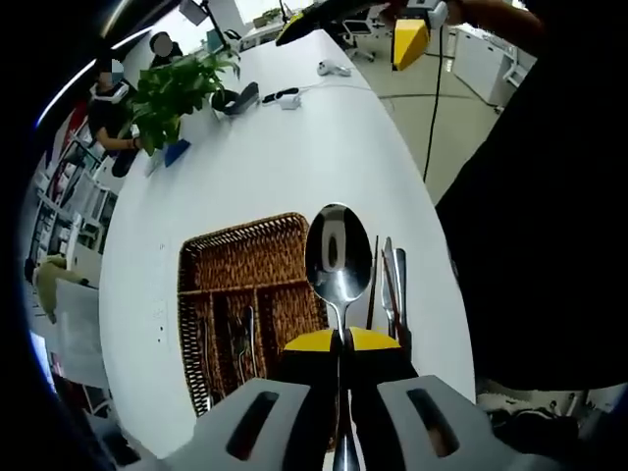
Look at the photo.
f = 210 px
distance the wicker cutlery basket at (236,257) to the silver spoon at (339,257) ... 274 millimeters
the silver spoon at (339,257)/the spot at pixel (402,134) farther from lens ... the spot at pixel (402,134)
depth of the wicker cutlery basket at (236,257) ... 330 millimeters
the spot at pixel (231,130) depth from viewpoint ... 485 millimeters
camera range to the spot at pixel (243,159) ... 422 millimeters
